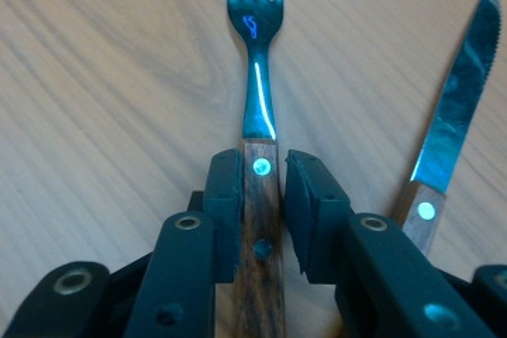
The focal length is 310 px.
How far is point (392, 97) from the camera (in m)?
0.123
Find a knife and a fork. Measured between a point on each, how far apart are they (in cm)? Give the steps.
Knife: at (420, 204), depth ≈ 10.4 cm
Fork: at (255, 14), depth ≈ 12.3 cm
Difference across the image ≈ 9.3 cm
Depth difference = 12.3 - 10.4 = 1.9 cm
Total distance = √(difference across the image² + depth difference²) = √(9.3² + 1.9²) = 9.5 cm
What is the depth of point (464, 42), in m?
0.129
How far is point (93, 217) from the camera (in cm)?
10.6
